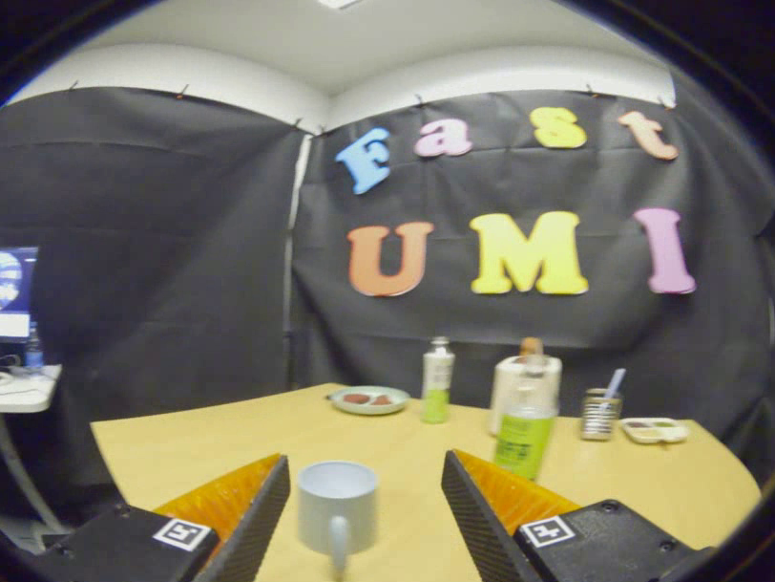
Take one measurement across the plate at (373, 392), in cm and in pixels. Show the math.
Real size ≈ 20.6 cm
Edges: (329, 400), (408, 400)
Size in the image = 408 - 329 = 79 px
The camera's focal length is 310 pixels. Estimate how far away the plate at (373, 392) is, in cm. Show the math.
Distance from the camera = focal length * real size / size in the image = 310 * 20.6 / 79 = 80.8 cm
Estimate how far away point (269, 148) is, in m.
1.060
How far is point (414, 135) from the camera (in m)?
0.975
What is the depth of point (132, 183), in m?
0.654
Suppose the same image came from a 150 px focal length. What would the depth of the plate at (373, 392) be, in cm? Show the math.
Distance from the camera = focal length * real size / size in the image = 150 * 20.6 / 79 = 39.1 cm
